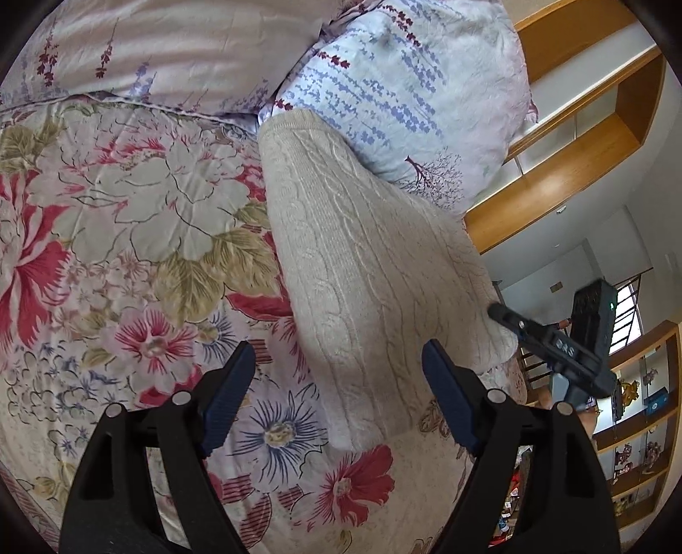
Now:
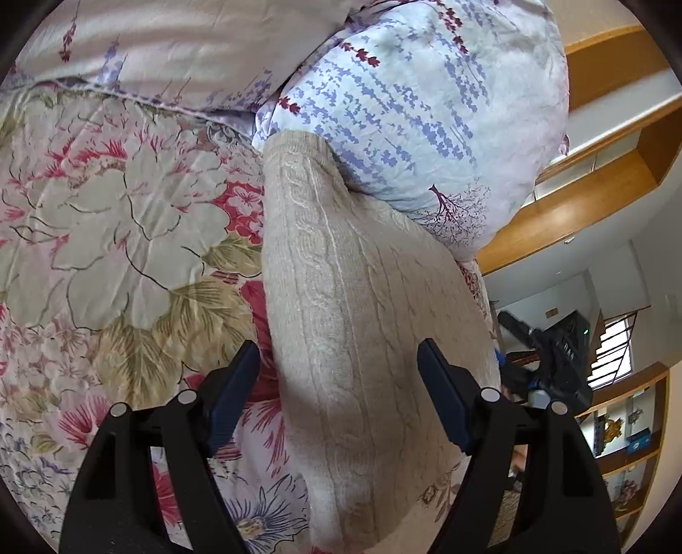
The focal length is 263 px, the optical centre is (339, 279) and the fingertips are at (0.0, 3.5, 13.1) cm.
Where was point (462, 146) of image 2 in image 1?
[427, 121]
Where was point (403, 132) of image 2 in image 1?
[375, 115]
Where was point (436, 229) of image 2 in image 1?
[418, 195]
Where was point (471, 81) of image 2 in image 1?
[427, 67]
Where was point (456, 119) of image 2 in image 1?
[418, 100]
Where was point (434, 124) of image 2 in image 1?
[400, 106]
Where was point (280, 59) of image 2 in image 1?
[274, 70]
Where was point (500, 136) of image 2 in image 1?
[460, 110]
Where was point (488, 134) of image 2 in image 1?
[449, 109]
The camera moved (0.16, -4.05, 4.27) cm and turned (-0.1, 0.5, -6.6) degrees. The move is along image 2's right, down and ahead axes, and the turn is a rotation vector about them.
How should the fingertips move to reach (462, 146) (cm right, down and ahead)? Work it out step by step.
In image 1: (427, 121)
Lens distortion: noticeable, but triangulation still works here
Corrected for the turn = (427, 121) rotated by (0.1, -0.5, 6.6) degrees = (442, 132)
Parallax in x = 442 − 462 = -20 px
Pixels from centre = 442 − 339 = 103 px
Depth = (focal length × move right − pixels from centre × move ahead) / parallax = (263 × 0.16 − 103 × 4.27) / (-20) = (42.08 − 439.81) / (-20) = -397.73 / (-20) = 19.9 cm
Right of the camera ≈ 11.2 cm
Down from the camera ≈ -12.1 cm
From the fingertips = (right, down, depth) − fingertips = (11.2, -12.1, 19.9) − (0.0, 3.5, 13.1) = (11.2, -15.6, 6.8) cm
Would closing now pinch that exact spot? no
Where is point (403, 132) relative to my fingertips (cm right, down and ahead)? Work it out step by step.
In image 1: (375, 115)
Lens distortion: too large to triangulate
Depth by eye ≈ 18.3 cm
Right of the camera ≈ 5.1 cm
Down from the camera ≈ -11.8 cm
From the fingertips = (right, down, depth) − fingertips = (5.1, -11.8, 18.3) − (0.0, 3.5, 13.1) = (5.1, -15.3, 5.2) cm
Would closing now pinch that exact spot? no
